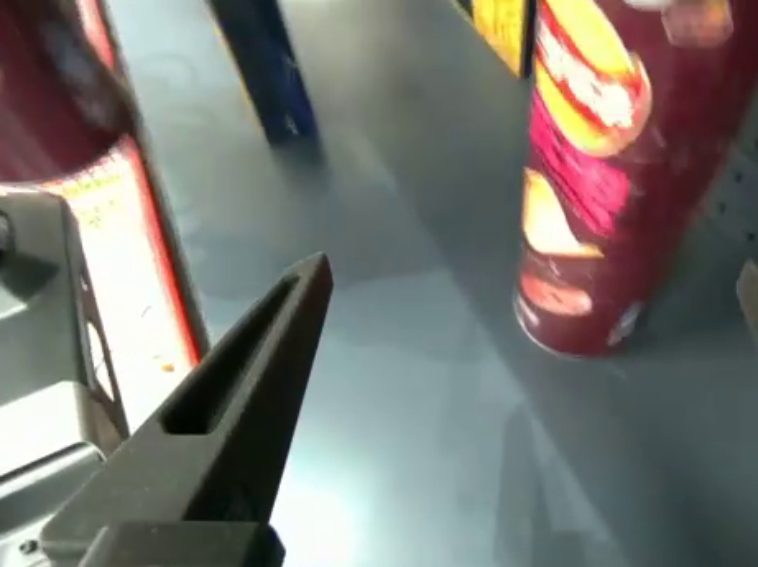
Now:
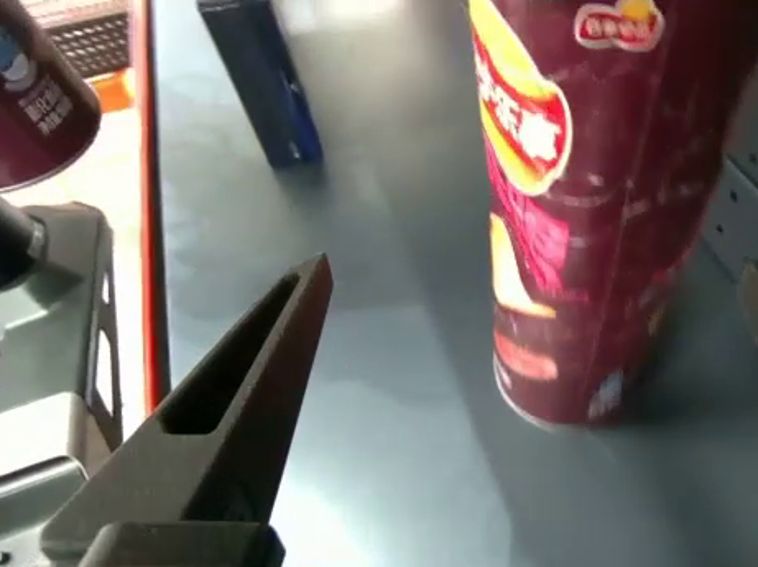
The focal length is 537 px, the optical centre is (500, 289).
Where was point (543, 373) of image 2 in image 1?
[578, 308]
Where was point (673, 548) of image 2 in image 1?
[683, 450]
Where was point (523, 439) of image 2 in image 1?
[547, 375]
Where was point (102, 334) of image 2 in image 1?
[89, 322]
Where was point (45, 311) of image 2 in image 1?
[24, 304]
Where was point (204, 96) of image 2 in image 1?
[183, 76]
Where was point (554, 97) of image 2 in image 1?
[638, 75]
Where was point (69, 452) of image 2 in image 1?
[84, 438]
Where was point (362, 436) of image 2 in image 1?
[403, 386]
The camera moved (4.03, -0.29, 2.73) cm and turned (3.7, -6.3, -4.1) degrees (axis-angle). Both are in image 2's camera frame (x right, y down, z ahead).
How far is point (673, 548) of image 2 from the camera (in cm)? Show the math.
Same point in image 1: (683, 450)
Lens distortion: small
Without the rotation = (683, 450) rotated by (-3.7, 6.3, 4.1) degrees = (743, 513)
Disparity in x = 743 − 673 = 70 px
Pixels from centre = 743 − 500 = 243 px
Depth = (focal length × move right − pixels from centre × move ahead) / disparity = (537 × 4.03 − 243 × 2.73) / 70 = (2164.11 − 663.39) / 70 = 1500.72 / 70 = 21.4 cm
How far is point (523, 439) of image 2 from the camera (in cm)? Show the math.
Same point in image 1: (547, 375)
Lens distortion: small
Without the rotation = (547, 375) rotated by (-3.7, 6.3, 4.1) degrees = (601, 418)
Disparity in x = 601 − 523 = 78 px
Pixels from centre = 601 − 500 = 101 px
Depth = (focal length × move right − pixels from centre × move ahead) / disparity = (537 × 4.03 − 101 × 2.73) / 78 = (2164.11 − 275.73) / 78 = 1888.38 / 78 = 24.2 cm
